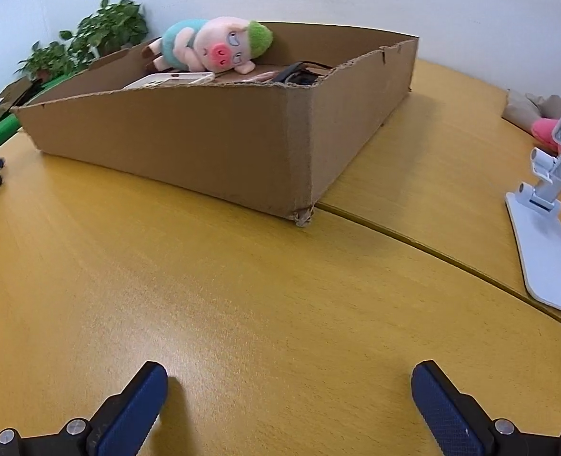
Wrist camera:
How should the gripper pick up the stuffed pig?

Grip it gently around its soft body and lift it straight up so it clears the things beneath it.

In this picture, how far from the camera is the cardboard box seen at column 218, row 141? Roughly is fine.

About 15 centimeters from the camera.

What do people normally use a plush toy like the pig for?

It's normally used for cuddling, playing with or as a cute decoration.

Tell me if the surface at column 527, row 391 is nearer to the camera than 4 centimeters. Write 1 for yes and 0 for no.

0

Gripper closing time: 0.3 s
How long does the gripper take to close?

The gripper takes 0.3 s to close.

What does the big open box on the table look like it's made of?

It seems to be made of brown cardboard.

